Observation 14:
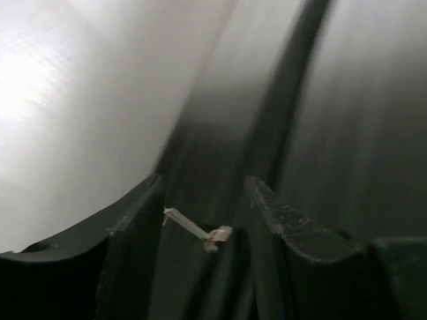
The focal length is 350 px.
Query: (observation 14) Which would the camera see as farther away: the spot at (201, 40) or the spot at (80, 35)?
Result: The spot at (201, 40)
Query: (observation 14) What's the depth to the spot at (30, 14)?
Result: 21.2 cm
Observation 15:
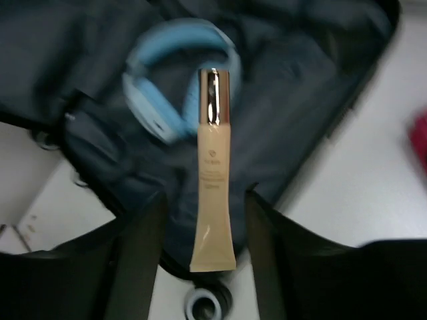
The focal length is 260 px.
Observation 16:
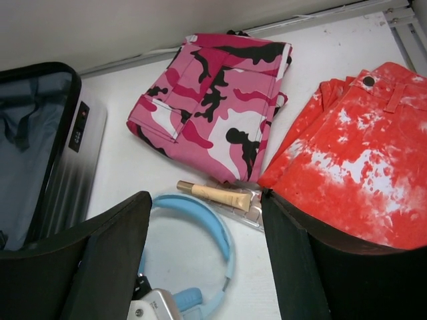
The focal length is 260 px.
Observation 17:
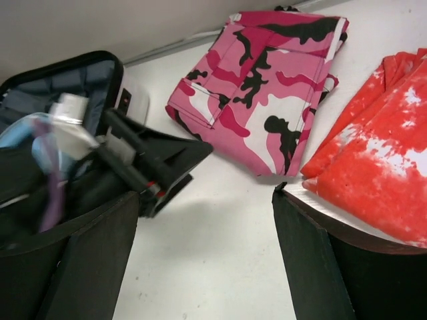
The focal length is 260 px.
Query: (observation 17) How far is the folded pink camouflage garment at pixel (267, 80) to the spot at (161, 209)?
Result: 27.5 cm
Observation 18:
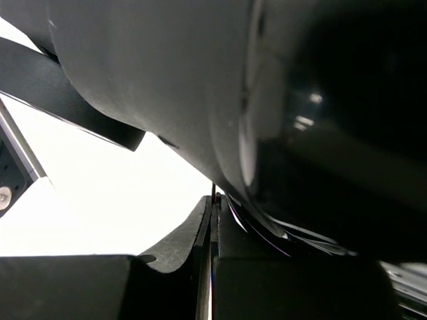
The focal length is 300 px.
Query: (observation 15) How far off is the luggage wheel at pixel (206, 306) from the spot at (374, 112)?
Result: 33.9 cm
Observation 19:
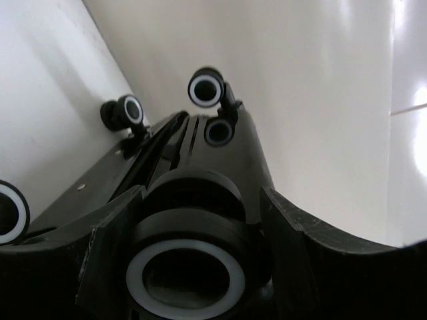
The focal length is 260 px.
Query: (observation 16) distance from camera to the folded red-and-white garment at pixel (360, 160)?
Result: 38.0 cm
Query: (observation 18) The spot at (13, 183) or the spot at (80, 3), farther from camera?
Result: The spot at (13, 183)
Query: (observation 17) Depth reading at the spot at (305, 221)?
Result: 9.6 cm
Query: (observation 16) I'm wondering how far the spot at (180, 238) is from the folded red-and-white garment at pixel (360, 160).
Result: 30.3 cm
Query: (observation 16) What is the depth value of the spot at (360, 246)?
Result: 7.0 cm
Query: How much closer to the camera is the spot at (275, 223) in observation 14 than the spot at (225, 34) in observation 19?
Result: 43.2 cm
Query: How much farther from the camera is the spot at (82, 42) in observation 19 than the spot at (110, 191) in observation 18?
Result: 14.2 cm
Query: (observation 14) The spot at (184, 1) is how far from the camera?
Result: 29.9 cm
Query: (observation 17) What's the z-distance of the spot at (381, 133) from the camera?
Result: 33.9 cm
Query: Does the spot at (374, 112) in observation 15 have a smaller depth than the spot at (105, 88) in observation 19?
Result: Yes
